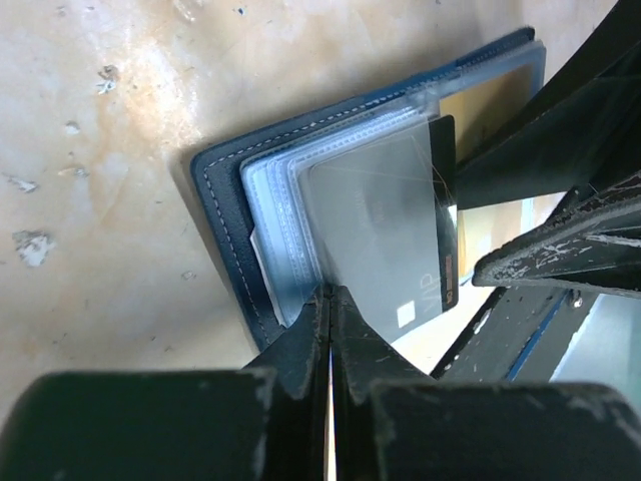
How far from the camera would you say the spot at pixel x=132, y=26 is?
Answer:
approximately 4.1 inches
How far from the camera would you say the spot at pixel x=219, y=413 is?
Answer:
approximately 1.3 inches
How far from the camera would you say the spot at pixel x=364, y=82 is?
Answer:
approximately 6.1 inches
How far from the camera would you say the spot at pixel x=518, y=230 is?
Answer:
approximately 9.1 inches
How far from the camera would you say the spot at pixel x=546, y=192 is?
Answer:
approximately 6.9 inches
